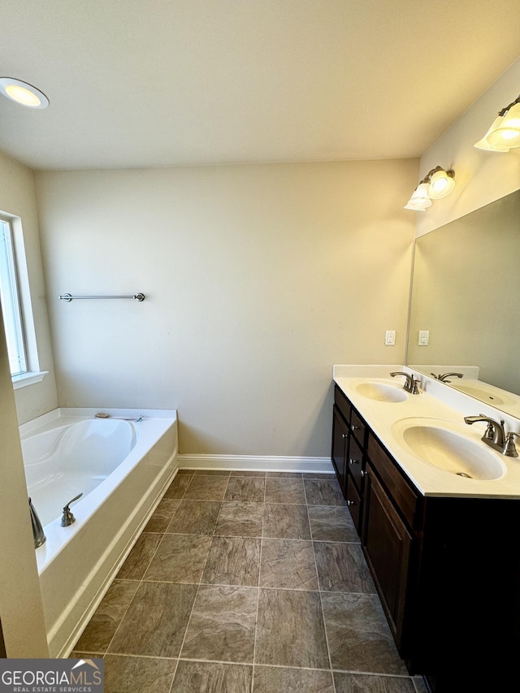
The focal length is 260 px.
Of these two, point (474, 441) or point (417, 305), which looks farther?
point (417, 305)

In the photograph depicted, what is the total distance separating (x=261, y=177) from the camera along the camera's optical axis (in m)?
2.00

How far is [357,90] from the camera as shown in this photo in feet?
4.34

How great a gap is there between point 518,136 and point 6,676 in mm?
2433

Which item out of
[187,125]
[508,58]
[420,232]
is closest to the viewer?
[508,58]

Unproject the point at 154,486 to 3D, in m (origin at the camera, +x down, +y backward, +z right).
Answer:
(1.02, -1.92, -0.77)

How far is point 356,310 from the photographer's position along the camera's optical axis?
2.10m

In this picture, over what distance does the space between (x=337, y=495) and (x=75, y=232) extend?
2.95 metres

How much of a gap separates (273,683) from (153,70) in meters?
2.62

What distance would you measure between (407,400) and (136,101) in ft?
7.60

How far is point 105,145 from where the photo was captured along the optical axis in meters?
1.79

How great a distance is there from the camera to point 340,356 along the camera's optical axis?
7.08 feet

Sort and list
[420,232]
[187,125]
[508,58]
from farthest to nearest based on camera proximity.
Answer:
1. [420,232]
2. [187,125]
3. [508,58]

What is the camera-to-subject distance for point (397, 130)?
5.31 ft

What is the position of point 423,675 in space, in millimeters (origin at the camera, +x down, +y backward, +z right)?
(1266, -1013, 630)

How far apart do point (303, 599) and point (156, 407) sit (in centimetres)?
167

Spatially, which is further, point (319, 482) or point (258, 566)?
point (319, 482)

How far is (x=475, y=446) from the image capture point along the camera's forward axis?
116 centimetres

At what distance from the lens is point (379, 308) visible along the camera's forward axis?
2.09 m

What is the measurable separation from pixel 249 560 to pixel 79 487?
1.42 meters

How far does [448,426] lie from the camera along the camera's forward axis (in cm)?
132

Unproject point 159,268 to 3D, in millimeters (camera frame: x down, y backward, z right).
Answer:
(-634, -2139, -815)

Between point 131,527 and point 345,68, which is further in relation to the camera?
point 131,527
